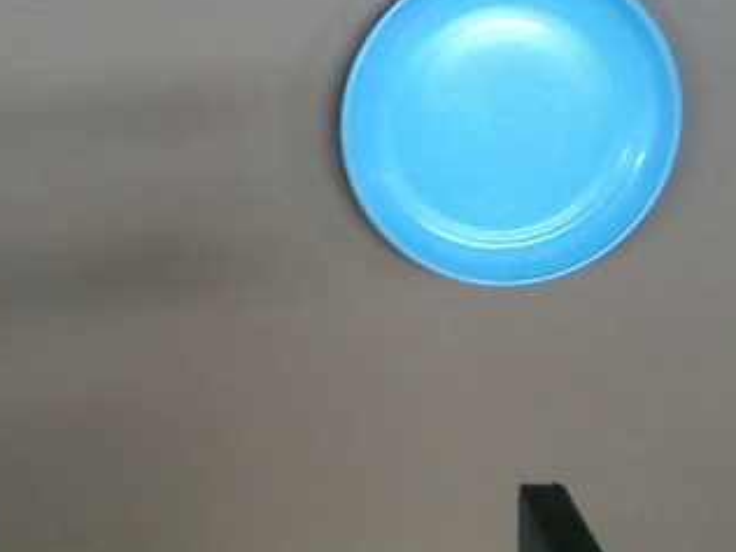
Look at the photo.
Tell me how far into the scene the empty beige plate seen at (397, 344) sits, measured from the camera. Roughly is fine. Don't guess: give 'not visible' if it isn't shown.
not visible
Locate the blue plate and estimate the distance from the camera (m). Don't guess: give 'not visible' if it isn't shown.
(511, 119), 0.54 m
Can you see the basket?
Nope
